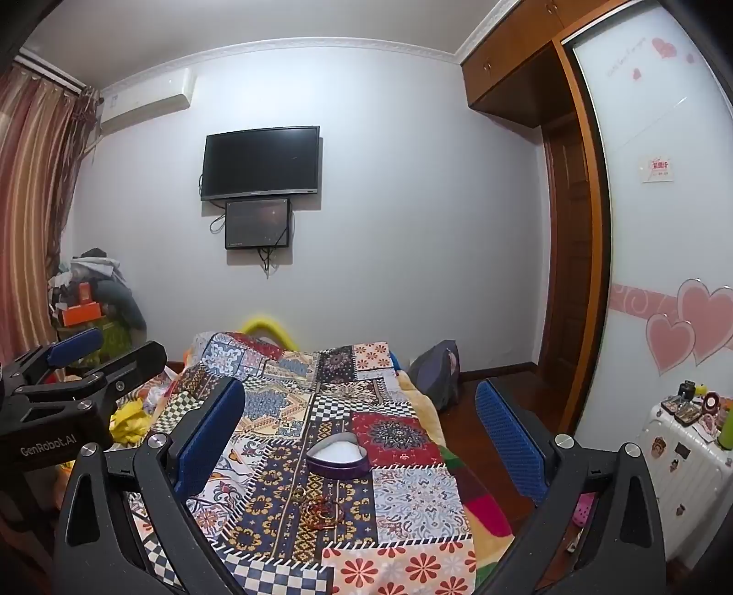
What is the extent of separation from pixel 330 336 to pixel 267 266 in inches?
22.85

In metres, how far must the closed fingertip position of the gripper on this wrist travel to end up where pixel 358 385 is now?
0.80

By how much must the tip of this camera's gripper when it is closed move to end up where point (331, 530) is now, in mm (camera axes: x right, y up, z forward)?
(-34, -248, 140)

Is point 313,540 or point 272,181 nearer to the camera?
point 313,540

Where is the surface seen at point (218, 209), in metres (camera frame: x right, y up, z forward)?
(-0.858, 0.574, 1.526)

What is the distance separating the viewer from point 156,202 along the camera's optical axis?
144.8cm

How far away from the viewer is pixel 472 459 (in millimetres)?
1172

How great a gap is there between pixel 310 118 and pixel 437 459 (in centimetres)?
184.6

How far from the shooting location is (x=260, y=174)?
145.6 cm

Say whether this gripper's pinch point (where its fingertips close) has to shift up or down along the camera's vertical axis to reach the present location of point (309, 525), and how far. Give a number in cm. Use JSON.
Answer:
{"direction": "down", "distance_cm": 24.9}

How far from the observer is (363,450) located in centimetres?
41.2

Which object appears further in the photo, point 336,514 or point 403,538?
point 336,514

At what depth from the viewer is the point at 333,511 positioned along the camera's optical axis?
0.31 meters

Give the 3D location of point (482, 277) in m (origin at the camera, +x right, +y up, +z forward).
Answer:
(0.857, 0.178, 1.809)

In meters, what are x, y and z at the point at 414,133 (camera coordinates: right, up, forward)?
(0.373, 1.107, 1.589)

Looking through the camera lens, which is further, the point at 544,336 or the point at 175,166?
the point at 544,336

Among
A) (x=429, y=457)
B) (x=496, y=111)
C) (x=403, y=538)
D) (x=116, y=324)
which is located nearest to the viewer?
(x=403, y=538)

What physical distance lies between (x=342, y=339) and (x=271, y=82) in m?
1.81

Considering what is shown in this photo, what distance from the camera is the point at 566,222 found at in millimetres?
1559

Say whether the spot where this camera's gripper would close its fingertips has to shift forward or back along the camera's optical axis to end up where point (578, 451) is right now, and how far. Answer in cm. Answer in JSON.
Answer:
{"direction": "back", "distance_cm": 7.1}

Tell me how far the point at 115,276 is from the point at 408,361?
2.07 meters

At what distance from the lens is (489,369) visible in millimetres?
1961

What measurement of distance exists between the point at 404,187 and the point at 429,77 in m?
0.96

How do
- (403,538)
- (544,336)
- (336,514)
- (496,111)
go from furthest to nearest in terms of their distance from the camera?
(544,336), (496,111), (336,514), (403,538)

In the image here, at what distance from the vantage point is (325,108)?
1495mm

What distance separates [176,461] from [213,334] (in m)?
0.96

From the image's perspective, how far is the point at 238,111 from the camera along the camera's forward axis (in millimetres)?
1422
